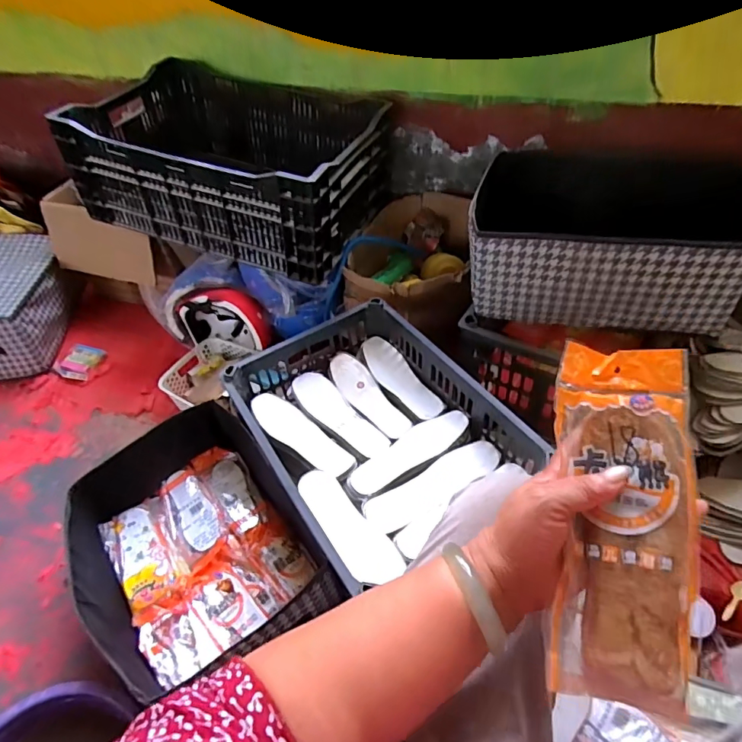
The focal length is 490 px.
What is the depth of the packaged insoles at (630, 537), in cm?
32.3
